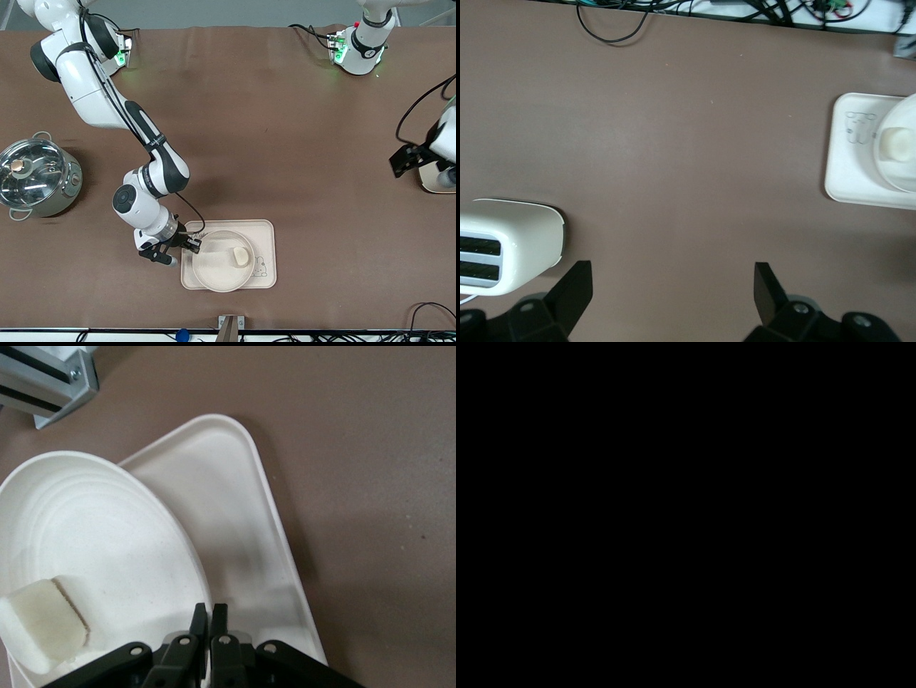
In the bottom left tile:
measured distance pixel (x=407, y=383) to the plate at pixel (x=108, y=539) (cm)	20.4
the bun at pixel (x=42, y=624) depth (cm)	19.9
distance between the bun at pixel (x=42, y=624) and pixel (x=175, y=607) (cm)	10.3
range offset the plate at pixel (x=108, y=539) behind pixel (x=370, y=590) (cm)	5.0
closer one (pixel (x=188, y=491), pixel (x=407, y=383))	pixel (x=407, y=383)
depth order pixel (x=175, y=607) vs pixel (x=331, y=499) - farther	pixel (x=175, y=607)
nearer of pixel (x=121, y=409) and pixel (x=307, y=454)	pixel (x=307, y=454)
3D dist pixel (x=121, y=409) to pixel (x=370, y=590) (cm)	22.4
